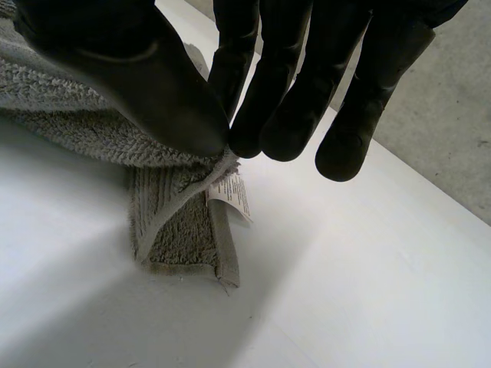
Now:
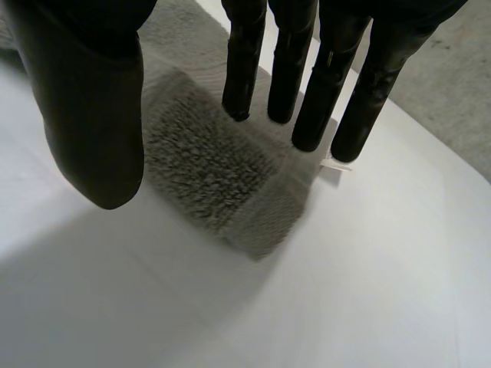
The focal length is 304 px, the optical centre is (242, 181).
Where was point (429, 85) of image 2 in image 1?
[478, 178]
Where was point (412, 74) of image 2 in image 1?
[460, 168]
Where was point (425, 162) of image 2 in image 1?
[486, 254]
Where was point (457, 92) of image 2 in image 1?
out of view
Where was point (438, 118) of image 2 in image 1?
[490, 208]
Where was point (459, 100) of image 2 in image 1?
out of view
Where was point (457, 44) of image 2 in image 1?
out of view
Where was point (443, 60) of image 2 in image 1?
[490, 158]
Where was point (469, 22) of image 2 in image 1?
out of view
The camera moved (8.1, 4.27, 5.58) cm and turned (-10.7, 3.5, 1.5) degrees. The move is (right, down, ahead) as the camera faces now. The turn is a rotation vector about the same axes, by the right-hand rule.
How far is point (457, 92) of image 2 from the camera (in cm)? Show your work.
In image 1: out of view, so can't triangulate
Depth ~ 49.2 cm
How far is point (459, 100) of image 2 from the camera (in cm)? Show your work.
In image 1: out of view, so can't triangulate
Depth ~ 49.5 cm
